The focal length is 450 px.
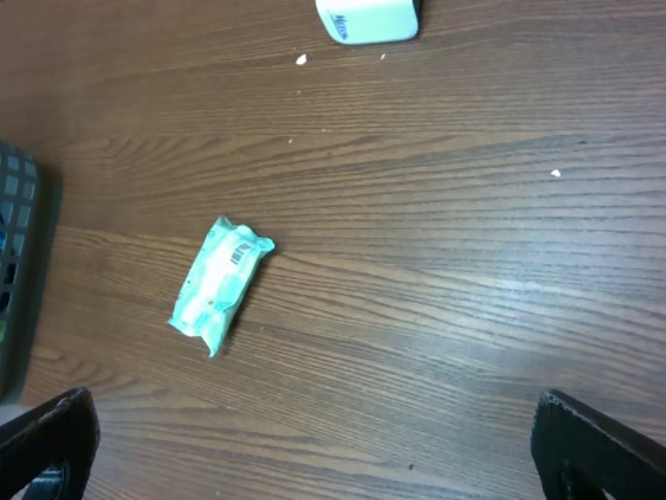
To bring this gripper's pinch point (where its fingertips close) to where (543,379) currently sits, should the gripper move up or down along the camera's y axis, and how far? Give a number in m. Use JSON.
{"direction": "down", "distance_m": 0.063}

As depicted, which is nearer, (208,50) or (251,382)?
(251,382)

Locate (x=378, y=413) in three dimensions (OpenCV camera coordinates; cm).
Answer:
(3.8, 14.1, 39.1)

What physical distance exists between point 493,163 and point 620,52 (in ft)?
0.405

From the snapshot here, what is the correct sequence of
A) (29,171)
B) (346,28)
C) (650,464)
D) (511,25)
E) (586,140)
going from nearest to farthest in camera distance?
(650,464) → (586,140) → (511,25) → (346,28) → (29,171)

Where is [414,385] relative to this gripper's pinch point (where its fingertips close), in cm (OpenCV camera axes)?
(7.2, 7.9, 28.7)

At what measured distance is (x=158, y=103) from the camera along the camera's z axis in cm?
55.3

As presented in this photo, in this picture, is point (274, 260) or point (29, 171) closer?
point (274, 260)

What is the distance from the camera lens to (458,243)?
38.3 cm

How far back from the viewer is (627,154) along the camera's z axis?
344 mm

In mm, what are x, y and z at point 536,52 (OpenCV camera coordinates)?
(169, -165, 381)

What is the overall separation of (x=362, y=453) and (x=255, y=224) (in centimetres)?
24.2

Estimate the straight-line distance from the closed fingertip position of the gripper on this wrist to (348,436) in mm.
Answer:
331

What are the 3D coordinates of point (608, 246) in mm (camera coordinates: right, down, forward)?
(203, -3, 340)

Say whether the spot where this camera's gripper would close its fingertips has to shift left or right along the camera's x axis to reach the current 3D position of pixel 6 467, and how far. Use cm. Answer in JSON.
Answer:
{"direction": "left", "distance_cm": 4.6}

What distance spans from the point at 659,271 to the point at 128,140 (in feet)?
1.874

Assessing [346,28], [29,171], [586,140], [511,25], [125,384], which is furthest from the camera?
[29,171]

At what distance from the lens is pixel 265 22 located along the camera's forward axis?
0.502 metres

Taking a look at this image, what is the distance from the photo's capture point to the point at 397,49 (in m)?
0.432

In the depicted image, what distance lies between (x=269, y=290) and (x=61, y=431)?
1.213 feet

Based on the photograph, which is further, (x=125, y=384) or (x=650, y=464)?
(x=125, y=384)

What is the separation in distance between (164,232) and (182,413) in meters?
0.203

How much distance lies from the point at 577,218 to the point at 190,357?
38.9 centimetres

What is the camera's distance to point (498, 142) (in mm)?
382

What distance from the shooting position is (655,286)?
326mm

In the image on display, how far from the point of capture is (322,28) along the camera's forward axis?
1.542 feet

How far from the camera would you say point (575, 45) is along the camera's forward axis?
1.213ft
